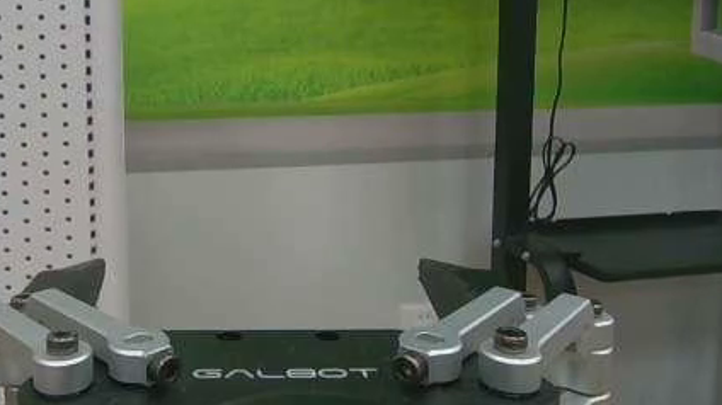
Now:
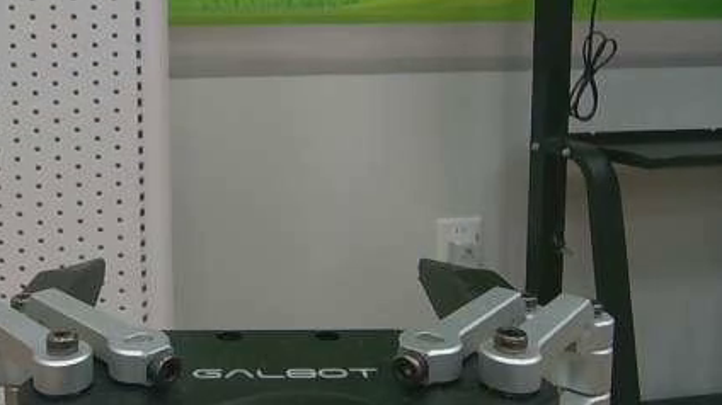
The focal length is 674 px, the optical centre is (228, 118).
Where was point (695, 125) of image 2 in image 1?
[652, 207]
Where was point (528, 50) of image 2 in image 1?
[490, 138]
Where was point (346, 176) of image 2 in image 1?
[310, 265]
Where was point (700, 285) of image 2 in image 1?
[657, 362]
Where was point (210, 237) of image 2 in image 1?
[174, 329]
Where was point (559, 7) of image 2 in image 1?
[519, 108]
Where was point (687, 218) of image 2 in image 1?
[644, 298]
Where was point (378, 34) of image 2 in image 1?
[343, 125]
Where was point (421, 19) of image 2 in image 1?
[385, 110]
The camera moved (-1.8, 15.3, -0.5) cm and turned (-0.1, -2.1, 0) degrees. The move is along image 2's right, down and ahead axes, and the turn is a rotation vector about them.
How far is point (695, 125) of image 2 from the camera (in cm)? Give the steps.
Same point in image 1: (652, 207)
Lens distortion: small
Without the rotation = (652, 207) rotated by (0.1, 2.1, 0) degrees = (687, 208)
Disparity in y = 208 - 125 = 83 px
Pixels from centre = 208 - 118 = 90 px
Depth = (focal length · move down - pixels from centre · move ahead) / disparity = (674 · 15.3 - 90 · (-0.5)) / 83 = (10312.2 - (-45)) / 83 = 10357.2 / 83 = 124.8 cm
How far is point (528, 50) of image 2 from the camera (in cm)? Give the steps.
Same point in image 1: (490, 138)
Lens distortion: small
Without the rotation = (490, 138) rotated by (0.1, 2.1, 0) degrees = (519, 137)
Disparity in y = 137 - 50 = 87 px
Pixels from centre = 137 - 118 = 19 px
Depth = (focal length · move down - pixels from centre · move ahead) / disparity = (674 · 15.3 - 19 · (-0.5)) / 87 = (10312.2 - (-9.5)) / 87 = 10321.7 / 87 = 118.6 cm
